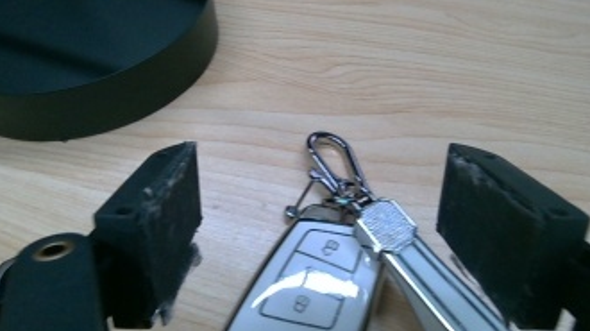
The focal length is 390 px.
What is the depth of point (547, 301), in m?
0.071
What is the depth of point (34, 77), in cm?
20.7
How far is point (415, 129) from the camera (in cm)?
18.7
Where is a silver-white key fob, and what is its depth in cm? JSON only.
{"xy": [295, 330], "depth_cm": 11.5}
